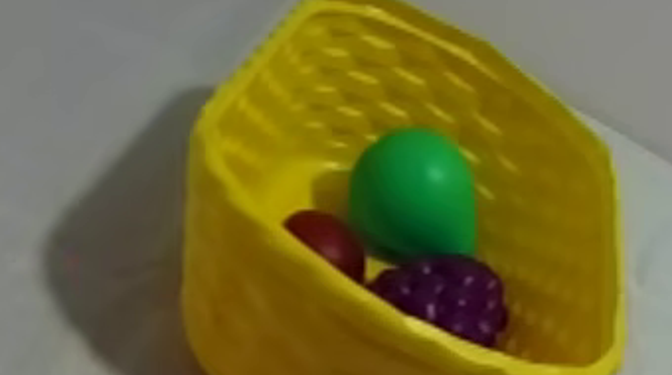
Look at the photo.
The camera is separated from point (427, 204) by 39.5 cm.
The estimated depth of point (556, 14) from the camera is 66.7 cm.
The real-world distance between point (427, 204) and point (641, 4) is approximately 37.6 cm.
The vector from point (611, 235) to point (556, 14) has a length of 38.5 cm.
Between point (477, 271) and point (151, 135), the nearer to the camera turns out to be point (477, 271).
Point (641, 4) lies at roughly 63.8 cm from the camera.
